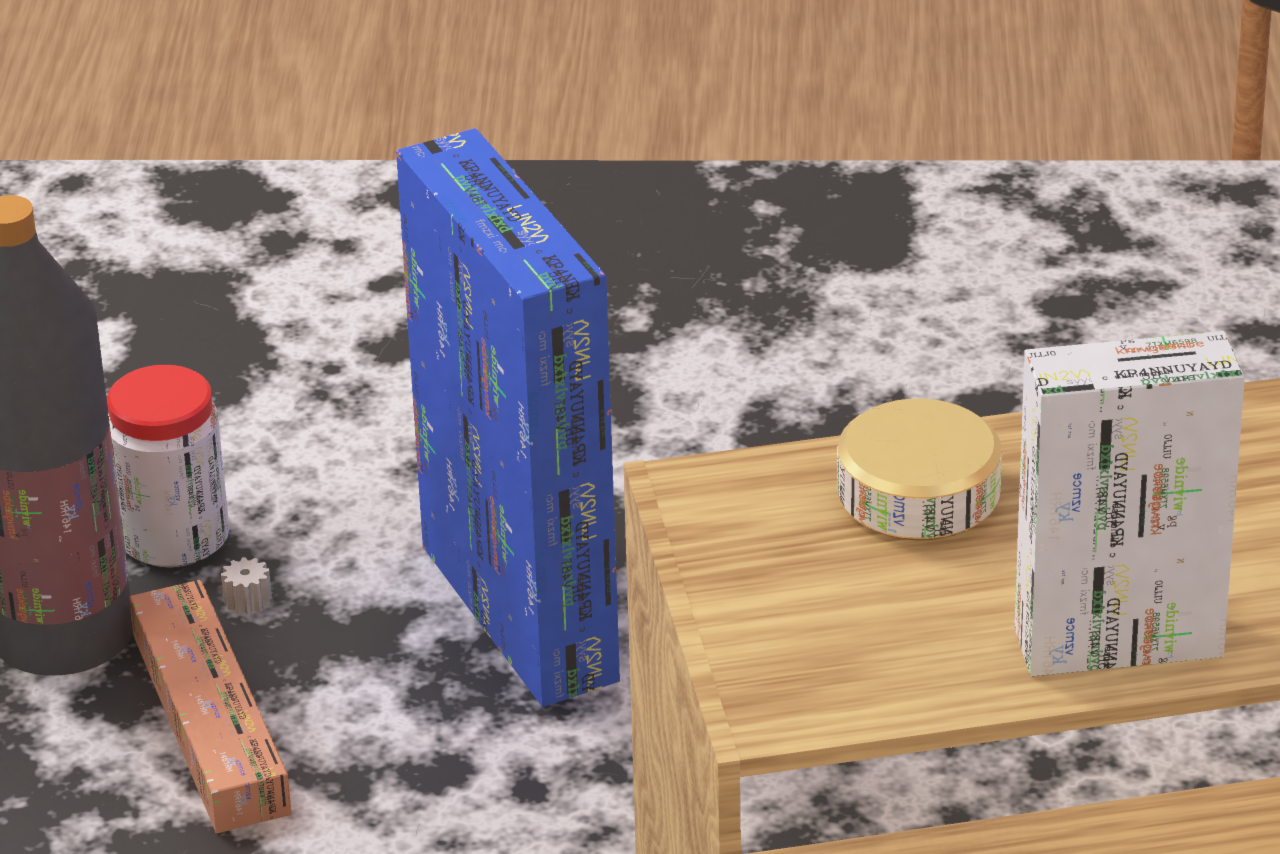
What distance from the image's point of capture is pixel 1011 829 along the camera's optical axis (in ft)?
7.953

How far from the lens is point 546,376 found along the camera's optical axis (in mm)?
2402

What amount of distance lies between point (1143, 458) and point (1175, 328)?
33.38 inches

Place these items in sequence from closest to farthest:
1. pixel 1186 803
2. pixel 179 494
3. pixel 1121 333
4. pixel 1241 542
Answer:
pixel 1241 542
pixel 1186 803
pixel 179 494
pixel 1121 333

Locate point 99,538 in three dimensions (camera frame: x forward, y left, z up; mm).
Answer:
(2534, 325, -67)

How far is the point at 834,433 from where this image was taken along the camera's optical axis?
9.052 ft

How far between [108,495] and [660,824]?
1.483 feet

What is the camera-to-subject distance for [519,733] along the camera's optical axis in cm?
252.0

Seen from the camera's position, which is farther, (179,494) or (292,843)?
(179,494)

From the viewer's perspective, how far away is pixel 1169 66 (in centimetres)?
469.2

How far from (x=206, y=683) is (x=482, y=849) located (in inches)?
8.10

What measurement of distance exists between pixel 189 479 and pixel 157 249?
14.82 inches

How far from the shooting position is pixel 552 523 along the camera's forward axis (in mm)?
2463

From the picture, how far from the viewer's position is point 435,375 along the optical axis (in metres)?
2.546

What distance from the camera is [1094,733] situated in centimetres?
250.8

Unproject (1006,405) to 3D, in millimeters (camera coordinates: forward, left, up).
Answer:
(2780, -242, 14)

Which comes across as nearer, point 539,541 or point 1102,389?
point 1102,389
